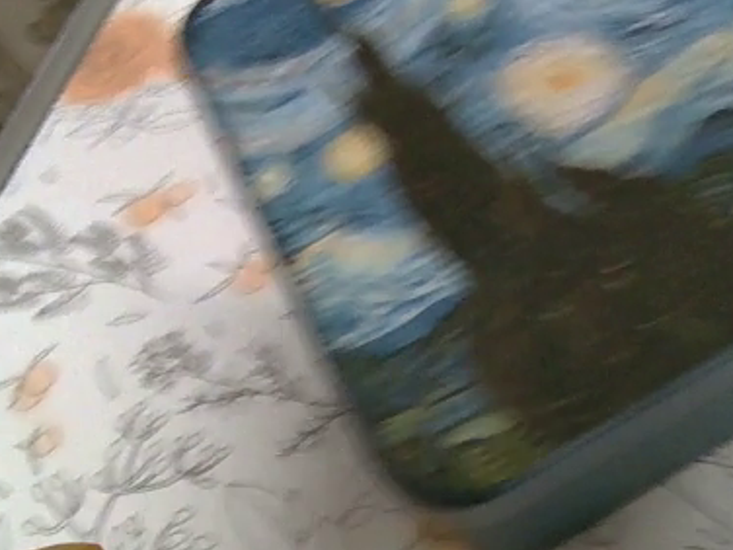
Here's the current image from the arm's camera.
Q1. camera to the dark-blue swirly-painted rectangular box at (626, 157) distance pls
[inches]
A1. approx. 4.9 inches

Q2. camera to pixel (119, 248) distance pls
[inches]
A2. approx. 9.8 inches

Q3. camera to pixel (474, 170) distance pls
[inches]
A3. approx. 5.2 inches

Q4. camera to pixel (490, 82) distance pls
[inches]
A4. approx. 5.6 inches

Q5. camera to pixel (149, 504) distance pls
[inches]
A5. approx. 8.0 inches

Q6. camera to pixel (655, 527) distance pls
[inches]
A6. approx. 6.4 inches

